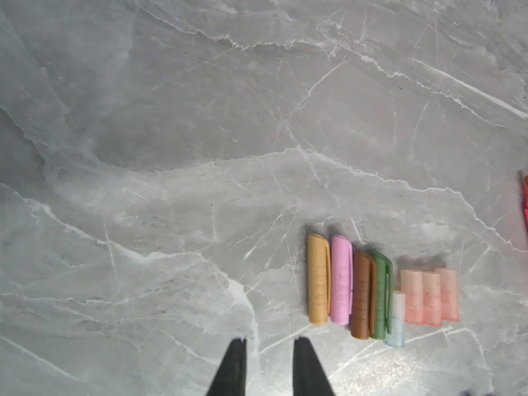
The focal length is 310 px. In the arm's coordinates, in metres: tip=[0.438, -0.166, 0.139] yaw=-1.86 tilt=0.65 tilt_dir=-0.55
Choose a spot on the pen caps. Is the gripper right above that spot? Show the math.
Pen caps: at (378, 289)
Where the gripper would land: (233, 289)
Offset right in the picture ≈ 0.105 m
Offset up in the picture ≈ -0.001 m
Picture right, in the arm's axes = (cos(yaw), sin(yaw)) = (cos(-1.86), sin(-1.86)) = (-0.285, -0.958)
Picture up, in the arm's axes = (-sin(yaw), cos(yaw)) = (0.958, -0.285)
Move = offset right × picture right + offset up × picture up = 0.105 × (-0.285, -0.958) + (-0.001) × (0.958, -0.285) = (-0.031, -0.100) m
Target = tip + move = (0.438, -0.166) + (-0.031, -0.100) = (0.407, -0.266) m
Distance to move = √((-0.031)² + (-0.100)²) = 0.105 m
Lined up (within 0.02 m)? 0.105 ≥ 0.02, so no
